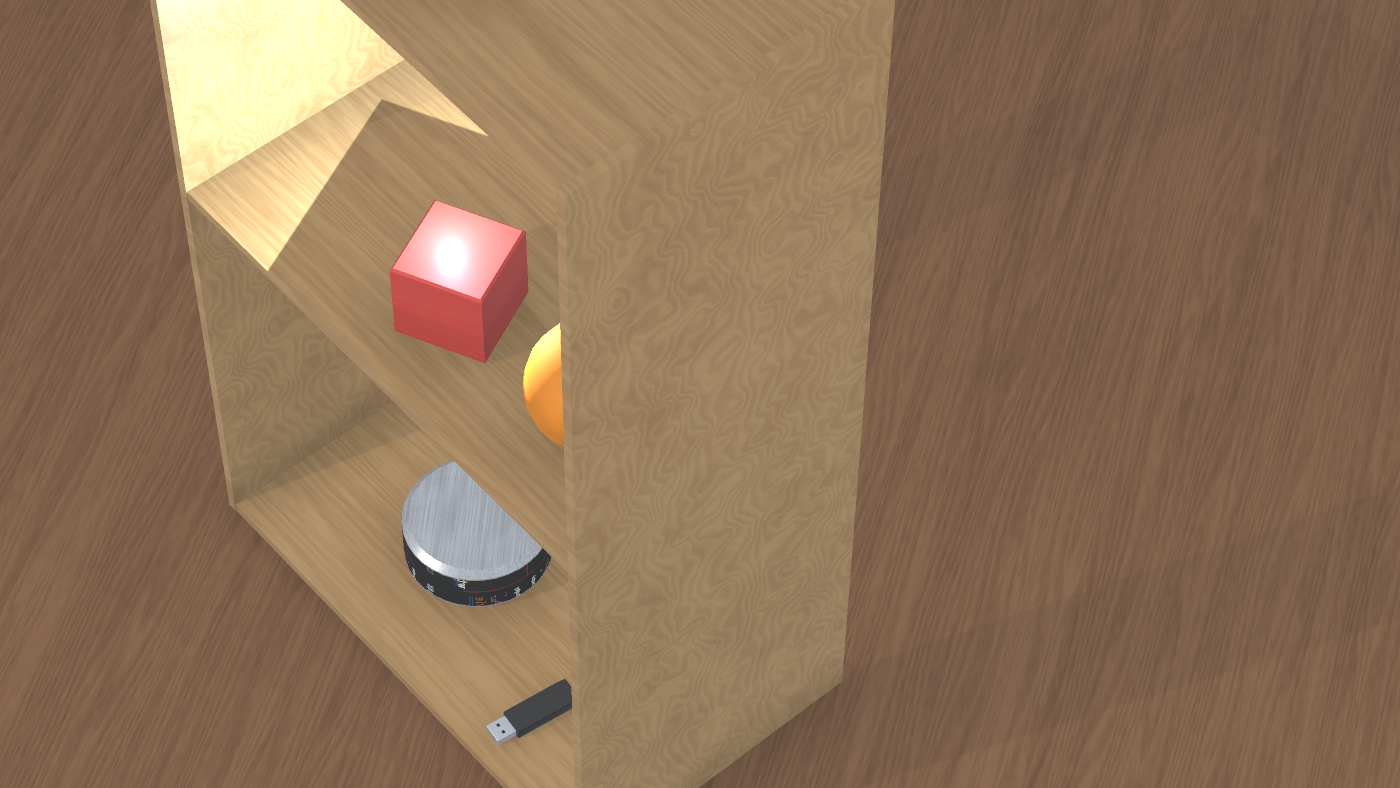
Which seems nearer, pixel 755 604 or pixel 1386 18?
pixel 755 604

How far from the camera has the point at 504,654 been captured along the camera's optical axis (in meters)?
2.04

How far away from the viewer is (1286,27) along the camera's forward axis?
2.34 m

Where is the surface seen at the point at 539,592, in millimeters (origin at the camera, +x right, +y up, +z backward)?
(-91, -112, -2063)

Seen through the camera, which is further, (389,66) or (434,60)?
(389,66)

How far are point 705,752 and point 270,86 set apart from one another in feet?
1.40

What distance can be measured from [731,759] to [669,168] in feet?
1.75

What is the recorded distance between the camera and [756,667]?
1.95 meters

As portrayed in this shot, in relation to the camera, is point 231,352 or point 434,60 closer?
point 434,60

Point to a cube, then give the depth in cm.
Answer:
[459, 281], 177.9 cm

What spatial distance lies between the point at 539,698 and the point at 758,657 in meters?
0.14

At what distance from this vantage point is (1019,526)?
6.895ft

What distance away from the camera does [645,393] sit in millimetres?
1669

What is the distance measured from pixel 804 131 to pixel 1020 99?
705 mm

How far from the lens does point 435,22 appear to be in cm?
157.3

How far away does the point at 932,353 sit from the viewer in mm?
2177

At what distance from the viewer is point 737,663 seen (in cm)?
192.5

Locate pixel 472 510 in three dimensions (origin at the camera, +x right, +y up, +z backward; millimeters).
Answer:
(-128, -66, -2054)
